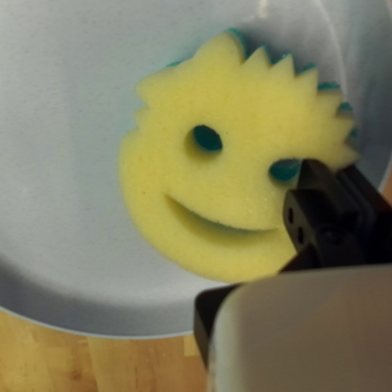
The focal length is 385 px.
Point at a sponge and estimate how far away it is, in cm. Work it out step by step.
Position in the image: (201, 188)
Opposite edges: (161, 253), (291, 54)
Span in the image = √((291 − 161)² + (253 − 54)²) = 238 px
Actual span ≈ 9.9 cm
Depth = focal length × actual span / span in the image = 385 × 9.9 / 238 = 16.0 cm
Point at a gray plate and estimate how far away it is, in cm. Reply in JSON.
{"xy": [12, 167], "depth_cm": 20.1}
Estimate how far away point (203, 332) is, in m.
0.094
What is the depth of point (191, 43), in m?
0.173
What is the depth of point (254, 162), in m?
0.154
